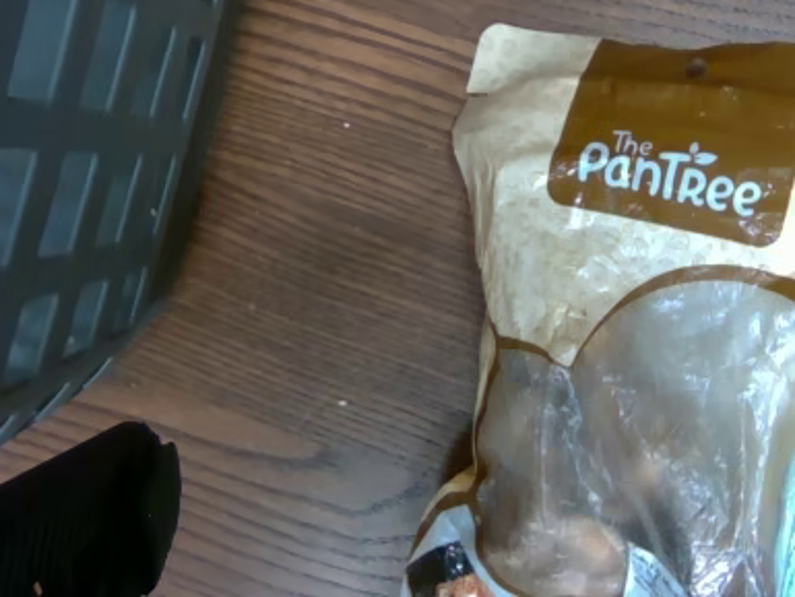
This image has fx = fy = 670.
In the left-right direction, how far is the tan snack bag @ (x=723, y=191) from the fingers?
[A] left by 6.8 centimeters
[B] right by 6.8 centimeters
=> [B]
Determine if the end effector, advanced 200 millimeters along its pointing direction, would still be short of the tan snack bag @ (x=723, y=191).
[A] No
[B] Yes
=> [A]
